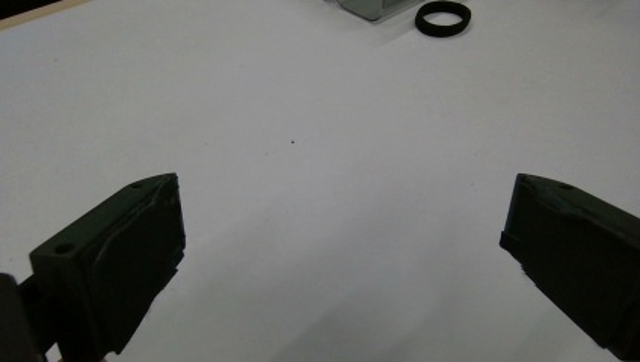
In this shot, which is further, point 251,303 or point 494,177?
point 494,177

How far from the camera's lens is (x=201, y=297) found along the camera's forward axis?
14.3 centimetres

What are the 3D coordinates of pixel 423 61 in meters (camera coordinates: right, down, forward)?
(0.077, -0.088, 0.239)

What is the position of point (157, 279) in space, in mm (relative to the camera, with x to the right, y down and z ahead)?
(-39, 24, 78)

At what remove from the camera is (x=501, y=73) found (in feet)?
0.731

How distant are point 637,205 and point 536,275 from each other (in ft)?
0.395

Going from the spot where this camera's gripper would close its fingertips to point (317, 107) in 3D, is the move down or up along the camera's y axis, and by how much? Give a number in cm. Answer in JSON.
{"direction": "up", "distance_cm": 5.5}

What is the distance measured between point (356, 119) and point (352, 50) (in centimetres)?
8.0

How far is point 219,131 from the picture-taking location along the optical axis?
208 millimetres

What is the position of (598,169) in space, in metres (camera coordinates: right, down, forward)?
(0.146, -0.006, 0.169)

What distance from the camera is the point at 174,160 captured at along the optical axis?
7.71 inches

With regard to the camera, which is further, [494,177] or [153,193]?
[494,177]

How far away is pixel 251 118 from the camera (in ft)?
0.701

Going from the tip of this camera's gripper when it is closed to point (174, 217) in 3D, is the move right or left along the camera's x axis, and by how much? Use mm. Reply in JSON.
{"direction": "left", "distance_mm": 49}

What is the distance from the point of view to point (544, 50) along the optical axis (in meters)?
0.235

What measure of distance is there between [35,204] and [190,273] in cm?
11.0

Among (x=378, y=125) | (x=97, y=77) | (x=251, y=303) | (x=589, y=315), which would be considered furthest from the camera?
(x=97, y=77)

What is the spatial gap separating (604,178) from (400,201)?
10.5cm

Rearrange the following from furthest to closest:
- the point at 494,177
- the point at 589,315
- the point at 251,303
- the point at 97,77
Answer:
the point at 97,77
the point at 494,177
the point at 251,303
the point at 589,315

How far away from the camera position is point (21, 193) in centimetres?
18.8

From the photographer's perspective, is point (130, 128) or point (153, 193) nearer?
point (153, 193)

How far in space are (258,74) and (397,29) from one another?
0.121 metres

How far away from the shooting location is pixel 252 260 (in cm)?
15.2

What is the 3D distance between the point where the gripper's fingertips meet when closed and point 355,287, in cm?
4.9

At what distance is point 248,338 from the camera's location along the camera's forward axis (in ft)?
0.431

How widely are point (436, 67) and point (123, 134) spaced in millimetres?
220

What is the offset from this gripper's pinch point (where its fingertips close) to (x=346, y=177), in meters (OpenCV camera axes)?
(0.004, -0.008, 0.066)
